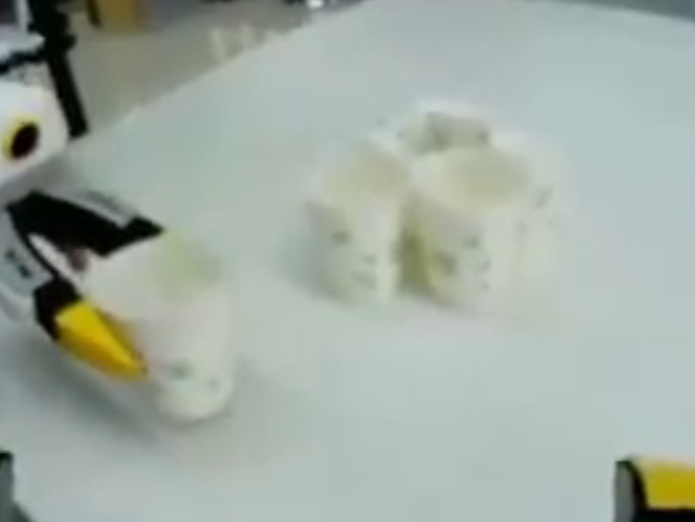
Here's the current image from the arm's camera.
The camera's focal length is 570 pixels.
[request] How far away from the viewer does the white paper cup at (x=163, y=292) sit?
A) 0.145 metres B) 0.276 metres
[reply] B) 0.276 metres
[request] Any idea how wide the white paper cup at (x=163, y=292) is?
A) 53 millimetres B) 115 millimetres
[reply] A) 53 millimetres
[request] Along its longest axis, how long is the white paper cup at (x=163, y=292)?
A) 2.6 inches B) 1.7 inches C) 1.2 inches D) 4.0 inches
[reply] D) 4.0 inches
